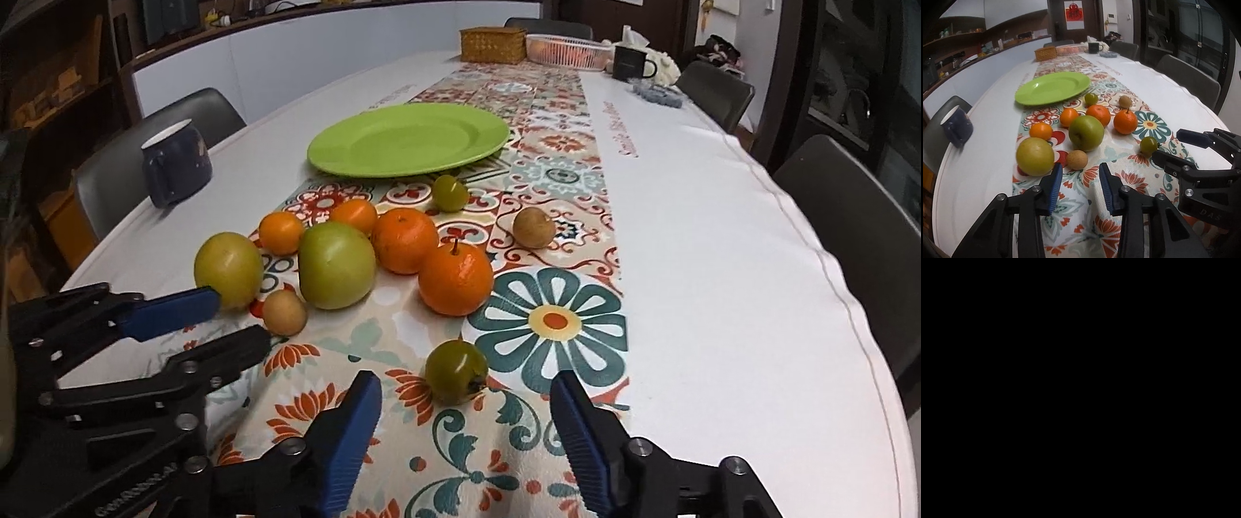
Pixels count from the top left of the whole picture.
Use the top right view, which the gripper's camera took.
Of the green apple seen at (1086, 133) and the stemmed orange seen at (1126, 121), the one sitting further away is the stemmed orange.
The width of the small brown fruit seen at (1077, 159) is 3 centimeters.
Measured point to point, the yellow-green pear seen at (1035, 156) and the small brown fruit seen at (1077, 159) are 5 centimeters apart.
Of the pair the green plate seen at (1052, 87) and the yellow-green pear seen at (1035, 156), the one farther out is the green plate.
distance from the green plate seen at (1052, 87) to the stemmed orange seen at (1126, 121) is roughly 26 centimeters
